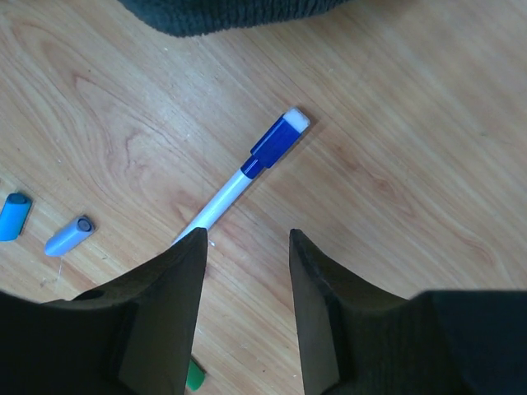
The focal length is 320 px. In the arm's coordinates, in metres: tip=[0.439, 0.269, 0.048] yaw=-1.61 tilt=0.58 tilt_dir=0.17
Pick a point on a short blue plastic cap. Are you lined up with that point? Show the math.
Short blue plastic cap: at (17, 206)
Going straight down, the gripper lands at: (256, 216)
Error right in the picture ≈ -0.140 m
Error up in the picture ≈ 0.001 m
Picture right, in the arm's axes = (cos(yaw), sin(yaw)) = (cos(-1.61), sin(-1.61)) = (-0.039, -0.999)
Picture up, in the arm's axes = (-sin(yaw), cos(yaw)) = (0.999, -0.039)
Move = error right × picture right + error up × picture up = -0.140 × (-0.039, -0.999) + 0.001 × (0.999, -0.039) = (0.006, 0.140) m
Target = tip + move = (0.439, 0.269) + (0.006, 0.140) = (0.445, 0.409) m
Distance to move = √(0.006² + 0.140²) = 0.140 m
Lined up (within 0.02 m)? 0.140 ≥ 0.02, so no
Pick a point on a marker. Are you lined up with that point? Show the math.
Marker: at (290, 127)
Going straight down, the gripper lands at: (256, 216)
Error right in the picture ≈ 0.018 m
Error up in the picture ≈ 0.050 m
Picture right, in the arm's axes = (cos(yaw), sin(yaw)) = (cos(-1.61), sin(-1.61)) = (-0.039, -0.999)
Picture up, in the arm's axes = (-sin(yaw), cos(yaw)) = (0.999, -0.039)
Move = error right × picture right + error up × picture up = 0.018 × (-0.039, -0.999) + 0.050 × (0.999, -0.039) = (0.049, -0.020) m
Target = tip + move = (0.439, 0.269) + (0.049, -0.020) = (0.488, 0.249) m
Distance to move = √(0.049² + (-0.020)²) = 0.053 m
Lined up (within 0.02 m)? 0.053 ≥ 0.02, so no
